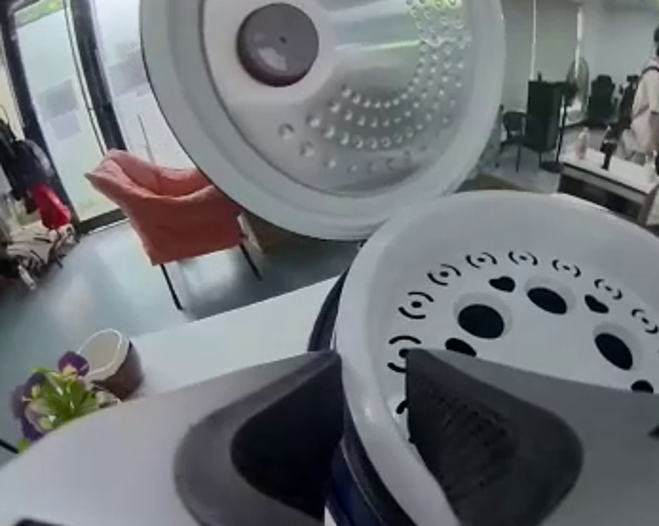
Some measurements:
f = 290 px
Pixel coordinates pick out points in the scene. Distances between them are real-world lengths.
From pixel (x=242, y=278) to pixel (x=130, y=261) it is 1.08 metres.
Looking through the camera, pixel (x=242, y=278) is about 1.75 metres away.
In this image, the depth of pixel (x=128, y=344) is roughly 0.37 metres.
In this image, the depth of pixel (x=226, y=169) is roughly 0.14 metres.
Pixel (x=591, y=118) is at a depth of 3.62 metres.
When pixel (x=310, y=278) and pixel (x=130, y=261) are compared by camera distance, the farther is pixel (x=130, y=261).
